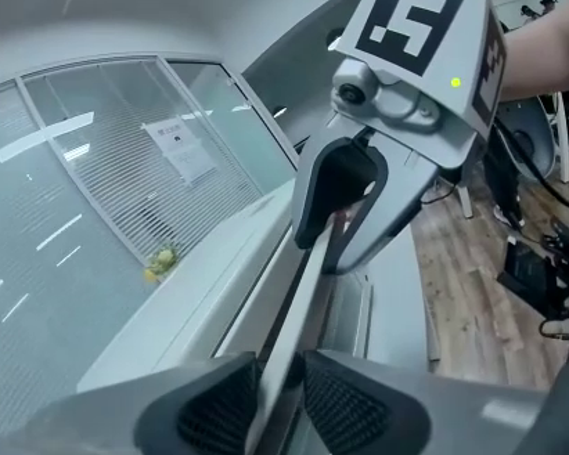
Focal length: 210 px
Quick check: how far is the point located at column 298, row 318 from the spot at pixel column 287, row 394, in inches?
Best guess: 1.7 inches.
need distance the spot at pixel column 132, row 274 to the spot at pixel column 328, row 378
(Unit: inches)
Close to 40.3 inches.
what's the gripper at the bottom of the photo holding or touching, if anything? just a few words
a long, thin, pale strip
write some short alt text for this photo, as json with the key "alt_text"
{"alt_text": "wrist camera view of a gripper in a room with a wood-look floor and glass partitions with blinds"}
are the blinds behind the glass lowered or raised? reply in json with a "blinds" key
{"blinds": "lowered"}
